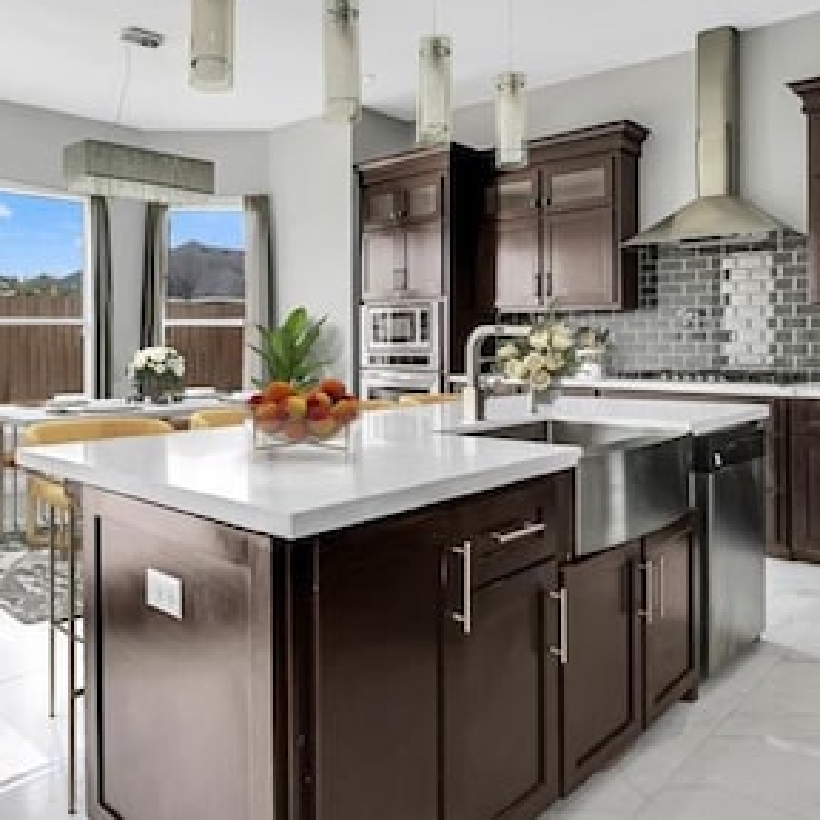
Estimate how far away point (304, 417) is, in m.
1.77
